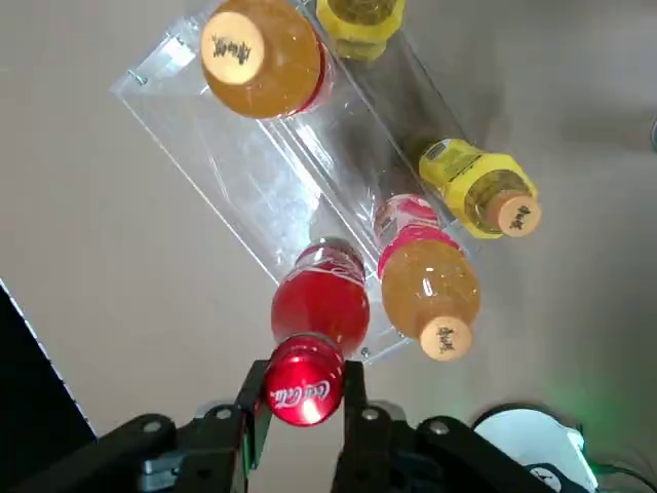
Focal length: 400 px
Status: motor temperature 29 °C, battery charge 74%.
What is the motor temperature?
29 °C

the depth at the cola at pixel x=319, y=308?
17.6cm

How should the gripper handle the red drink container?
Hold it firmly but gently, and avoid squeezing or shaking it.

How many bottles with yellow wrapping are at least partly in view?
Two

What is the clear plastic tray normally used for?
It is used to hold and organize items in one place.

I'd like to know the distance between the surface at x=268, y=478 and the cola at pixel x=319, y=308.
63.0cm

